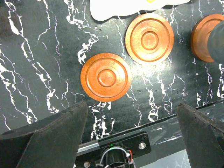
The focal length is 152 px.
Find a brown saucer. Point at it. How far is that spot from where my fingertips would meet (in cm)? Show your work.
Where the fingertips would meet: at (131, 103), depth ≈ 14.9 cm
Brown saucer: at (201, 36), depth ≈ 34.7 cm
Forward = object depth - fingertip depth = 34.7 - 14.9 = 19.8 cm
Right of the fingertips ≈ 15.8 cm
Down from the fingertips ≈ -13.0 cm
Total distance = √(forward² + right² + down²) = √(19.8² + 15.8² + (-13.0)²) = 28.5 cm
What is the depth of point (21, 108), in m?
0.317
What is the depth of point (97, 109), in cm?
35.6
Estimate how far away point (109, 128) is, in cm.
37.8
